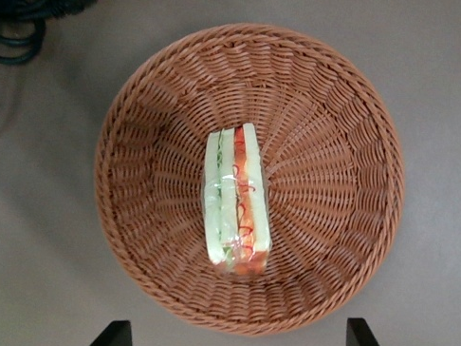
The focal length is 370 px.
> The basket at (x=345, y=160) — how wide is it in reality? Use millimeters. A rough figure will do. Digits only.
290
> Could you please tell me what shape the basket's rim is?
The basket's rim is round.
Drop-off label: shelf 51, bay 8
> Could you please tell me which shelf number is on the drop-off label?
Shelf 51
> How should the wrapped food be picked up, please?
Grip it gently by its sides so that it doesn't get squashed.
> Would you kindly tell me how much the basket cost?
I'm afraid I can't tell the basket's price from a photo.
